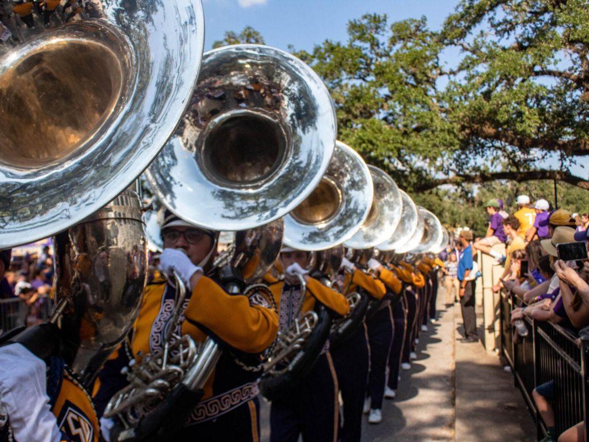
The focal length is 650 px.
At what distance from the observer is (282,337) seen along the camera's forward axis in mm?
4015

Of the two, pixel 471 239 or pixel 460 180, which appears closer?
pixel 471 239

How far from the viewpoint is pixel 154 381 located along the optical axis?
99.8 inches

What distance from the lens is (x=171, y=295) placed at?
2.90 meters

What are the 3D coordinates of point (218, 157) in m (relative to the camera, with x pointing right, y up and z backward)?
(-0.36, 0.30, -3.04)

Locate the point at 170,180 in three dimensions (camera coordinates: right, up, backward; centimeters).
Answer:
(-54, 18, -282)

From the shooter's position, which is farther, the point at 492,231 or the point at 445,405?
the point at 492,231

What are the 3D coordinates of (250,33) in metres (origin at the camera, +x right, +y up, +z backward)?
(-1.07, 4.56, -15.80)

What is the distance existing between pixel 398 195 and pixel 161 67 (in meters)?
5.63

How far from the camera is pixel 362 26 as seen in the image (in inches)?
619

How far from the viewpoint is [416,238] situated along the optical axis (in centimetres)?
964

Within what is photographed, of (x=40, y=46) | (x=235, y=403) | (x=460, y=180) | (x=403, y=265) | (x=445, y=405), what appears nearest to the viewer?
(x=40, y=46)

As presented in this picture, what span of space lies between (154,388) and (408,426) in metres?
3.68

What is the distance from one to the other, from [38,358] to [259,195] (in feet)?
4.75

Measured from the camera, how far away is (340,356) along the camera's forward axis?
4.70 m

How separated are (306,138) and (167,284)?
0.93m

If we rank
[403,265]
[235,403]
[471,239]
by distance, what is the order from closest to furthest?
[235,403] → [403,265] → [471,239]

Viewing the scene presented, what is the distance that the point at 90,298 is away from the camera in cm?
174

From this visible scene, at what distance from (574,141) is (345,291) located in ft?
34.2

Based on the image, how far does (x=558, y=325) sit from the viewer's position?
362 cm

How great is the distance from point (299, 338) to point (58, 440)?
2.61m

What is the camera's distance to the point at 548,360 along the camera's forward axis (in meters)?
4.18

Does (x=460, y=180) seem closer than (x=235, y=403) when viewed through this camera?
No
